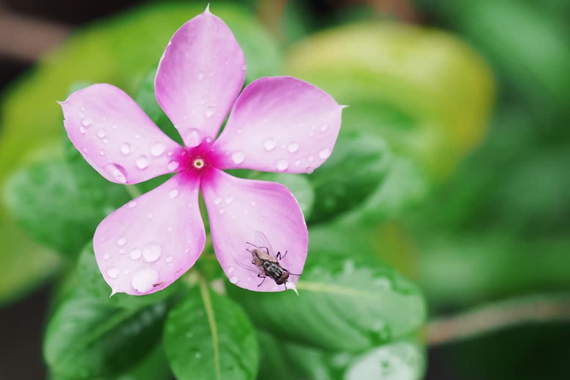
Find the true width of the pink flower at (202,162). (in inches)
About 1.4 in.
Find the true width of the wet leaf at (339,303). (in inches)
About 0.8 in.
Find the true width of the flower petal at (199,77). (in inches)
About 0.5 in.
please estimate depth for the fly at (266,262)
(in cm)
Somewhere near 11.3 cm.
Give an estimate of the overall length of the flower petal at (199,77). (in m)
0.019 m, roughly.
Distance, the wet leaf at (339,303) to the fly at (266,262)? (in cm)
Close to 3.0 cm.
